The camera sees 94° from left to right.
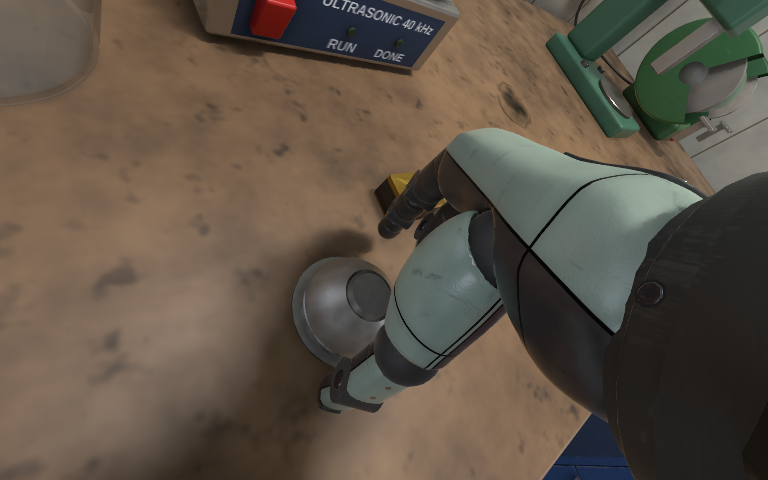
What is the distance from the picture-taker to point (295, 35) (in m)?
0.255

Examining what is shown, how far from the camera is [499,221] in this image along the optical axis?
8.1cm

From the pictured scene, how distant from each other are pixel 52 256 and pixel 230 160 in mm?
92

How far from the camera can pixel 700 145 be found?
101.3cm

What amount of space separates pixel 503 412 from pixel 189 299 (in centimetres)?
19.8

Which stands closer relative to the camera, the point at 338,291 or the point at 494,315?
the point at 494,315

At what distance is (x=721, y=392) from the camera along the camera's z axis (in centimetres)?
3.6

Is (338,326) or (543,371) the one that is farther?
(338,326)

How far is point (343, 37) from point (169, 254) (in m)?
0.207

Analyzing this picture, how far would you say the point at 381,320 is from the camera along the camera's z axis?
0.180 metres

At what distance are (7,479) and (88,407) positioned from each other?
2.5 centimetres

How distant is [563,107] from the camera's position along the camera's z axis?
0.578 meters

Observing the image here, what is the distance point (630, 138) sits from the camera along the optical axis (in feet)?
2.377

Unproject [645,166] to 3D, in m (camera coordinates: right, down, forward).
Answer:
(0.504, -0.142, 0.692)

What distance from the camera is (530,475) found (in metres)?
0.221

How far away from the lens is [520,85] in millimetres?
515

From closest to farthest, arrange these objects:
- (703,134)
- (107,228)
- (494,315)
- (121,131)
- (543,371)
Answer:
(543,371) → (494,315) → (107,228) → (121,131) → (703,134)

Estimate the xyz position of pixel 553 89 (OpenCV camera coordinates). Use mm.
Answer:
(279, -248, 591)

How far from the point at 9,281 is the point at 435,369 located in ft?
0.515

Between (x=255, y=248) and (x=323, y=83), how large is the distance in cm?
15.6

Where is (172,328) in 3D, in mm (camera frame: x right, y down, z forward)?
(-90, 38, 153)

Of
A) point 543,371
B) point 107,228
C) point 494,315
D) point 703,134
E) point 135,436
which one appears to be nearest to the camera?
point 543,371

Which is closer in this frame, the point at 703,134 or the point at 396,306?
the point at 396,306
